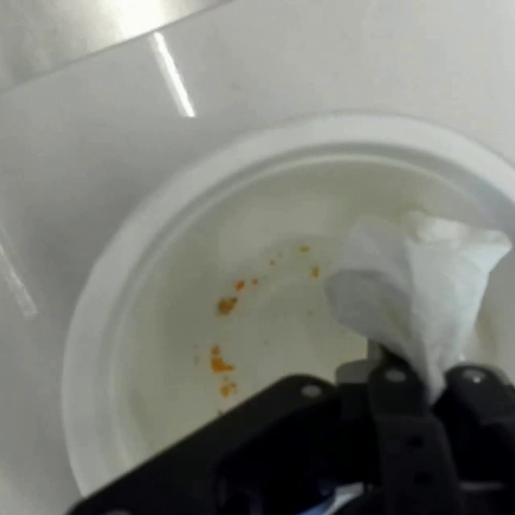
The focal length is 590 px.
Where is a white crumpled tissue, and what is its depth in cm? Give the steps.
Location: (413, 283)
Edges: (335, 261), (476, 322)
Apparent span = sqrt((476 - 335)^2 + (322 - 261)^2) = 154 px
Physical span: about 3.7 cm
Distance from the camera = focal length * physical span / apparent span = 590 * 3.7 / 154 = 14.2 cm
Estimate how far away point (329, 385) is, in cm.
12.5
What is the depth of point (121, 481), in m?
0.093
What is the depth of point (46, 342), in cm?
20.6
